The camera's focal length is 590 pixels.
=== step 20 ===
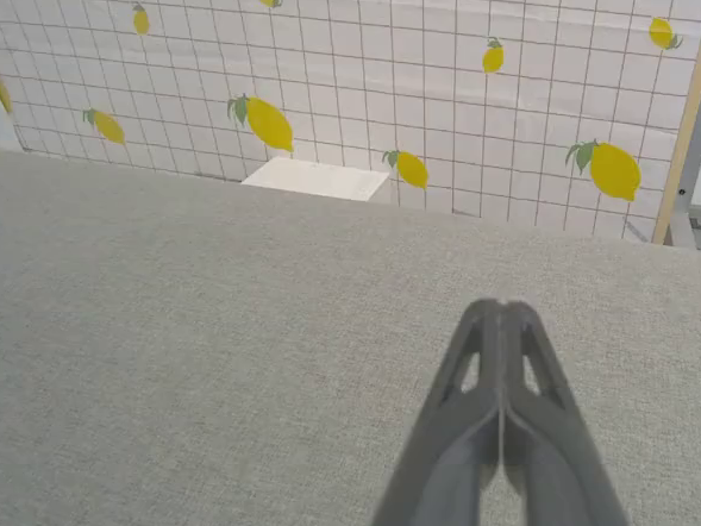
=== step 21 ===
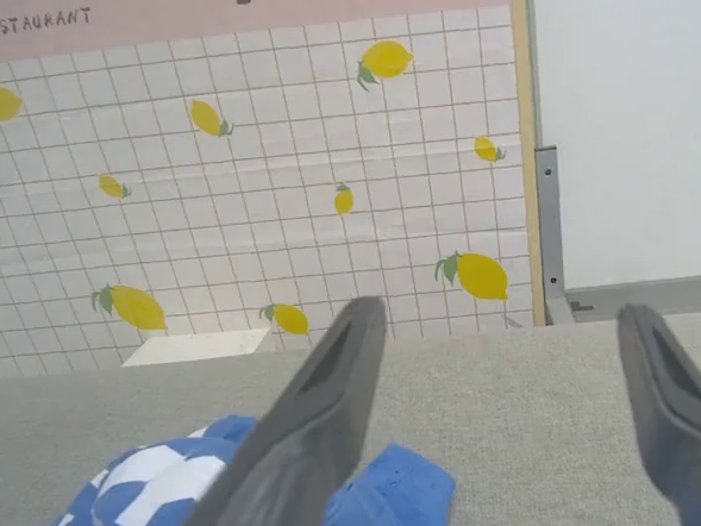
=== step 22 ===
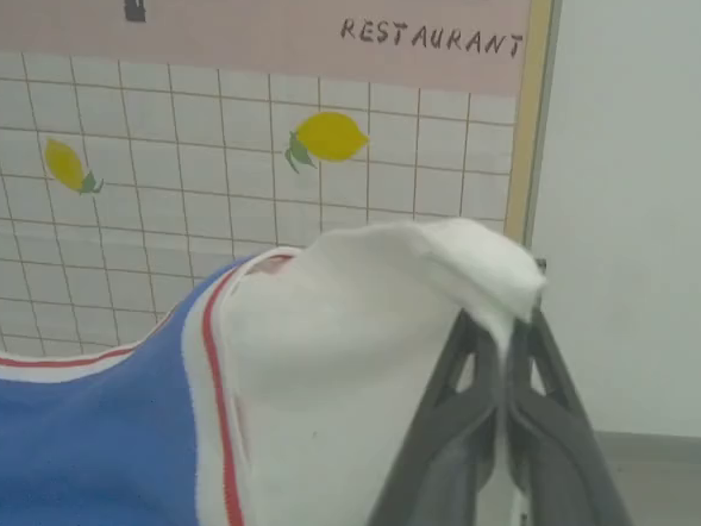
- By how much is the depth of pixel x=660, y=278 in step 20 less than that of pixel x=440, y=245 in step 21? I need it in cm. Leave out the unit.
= 51.6
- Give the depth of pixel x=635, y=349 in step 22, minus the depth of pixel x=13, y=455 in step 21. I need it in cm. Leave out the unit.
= 34.0
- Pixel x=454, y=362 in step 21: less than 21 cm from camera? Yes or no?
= No.
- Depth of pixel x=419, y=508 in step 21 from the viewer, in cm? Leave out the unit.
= 25.9
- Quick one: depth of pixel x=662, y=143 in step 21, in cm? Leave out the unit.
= 87.6
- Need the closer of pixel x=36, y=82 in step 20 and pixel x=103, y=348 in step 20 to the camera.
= pixel x=103, y=348 in step 20
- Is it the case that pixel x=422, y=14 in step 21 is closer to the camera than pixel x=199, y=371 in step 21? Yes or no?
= No.
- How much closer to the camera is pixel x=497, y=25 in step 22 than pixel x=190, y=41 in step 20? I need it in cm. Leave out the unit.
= 45.9
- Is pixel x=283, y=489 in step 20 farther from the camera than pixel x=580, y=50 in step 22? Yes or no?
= No.
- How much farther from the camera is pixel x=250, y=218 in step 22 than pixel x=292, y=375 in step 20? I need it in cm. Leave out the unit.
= 31.2
